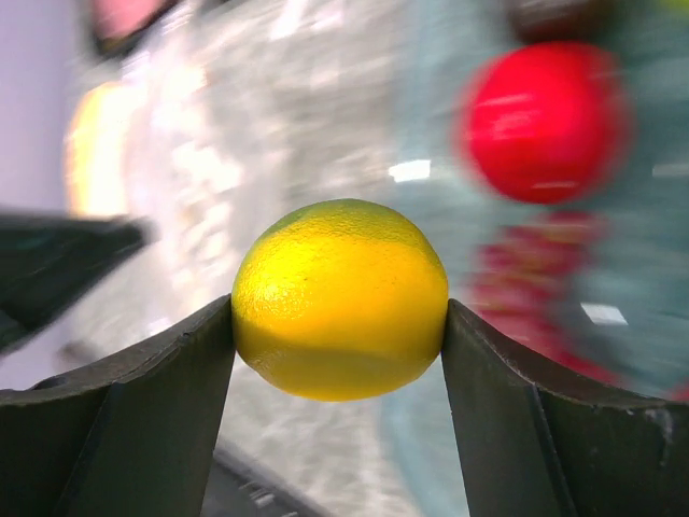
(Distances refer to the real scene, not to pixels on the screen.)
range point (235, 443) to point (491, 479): 0.410 metres
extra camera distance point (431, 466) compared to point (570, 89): 0.128 metres
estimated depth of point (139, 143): 0.506 metres
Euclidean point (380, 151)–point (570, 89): 0.156 metres
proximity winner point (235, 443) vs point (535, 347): point (535, 347)
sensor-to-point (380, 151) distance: 0.316 metres
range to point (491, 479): 0.092 metres
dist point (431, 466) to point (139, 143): 0.471 metres
